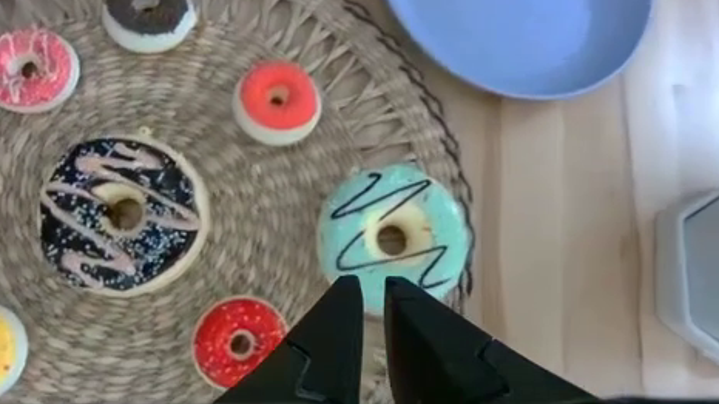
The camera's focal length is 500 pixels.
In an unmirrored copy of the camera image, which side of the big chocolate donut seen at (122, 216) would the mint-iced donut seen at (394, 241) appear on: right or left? right
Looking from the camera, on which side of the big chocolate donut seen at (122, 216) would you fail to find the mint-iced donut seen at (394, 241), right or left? left
